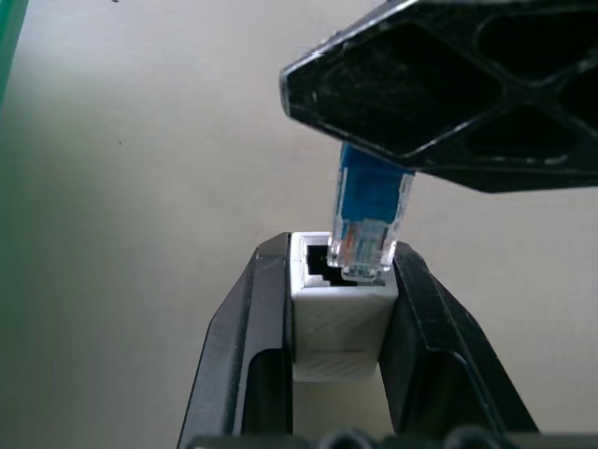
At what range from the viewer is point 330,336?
0.07 meters

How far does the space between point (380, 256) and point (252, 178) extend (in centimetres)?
6.9

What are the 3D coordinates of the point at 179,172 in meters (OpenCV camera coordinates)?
(-0.039, -0.018, 0.122)

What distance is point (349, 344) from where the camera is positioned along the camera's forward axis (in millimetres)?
77

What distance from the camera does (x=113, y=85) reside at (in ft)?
0.43

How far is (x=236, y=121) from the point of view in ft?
0.43

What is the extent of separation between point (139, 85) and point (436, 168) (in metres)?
0.12

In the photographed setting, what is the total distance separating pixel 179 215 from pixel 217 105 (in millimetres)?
45

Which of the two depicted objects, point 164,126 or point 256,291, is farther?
point 164,126

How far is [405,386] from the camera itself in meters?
0.06

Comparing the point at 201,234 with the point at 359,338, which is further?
the point at 201,234

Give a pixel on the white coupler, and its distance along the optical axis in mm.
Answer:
(337, 314), 71 mm

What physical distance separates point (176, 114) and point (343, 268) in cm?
9.4

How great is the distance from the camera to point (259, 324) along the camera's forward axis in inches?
2.46

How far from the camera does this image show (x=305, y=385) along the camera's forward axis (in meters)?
0.10

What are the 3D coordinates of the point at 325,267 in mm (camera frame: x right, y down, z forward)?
(5, 8, 74)

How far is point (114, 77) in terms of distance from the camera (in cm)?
13.4
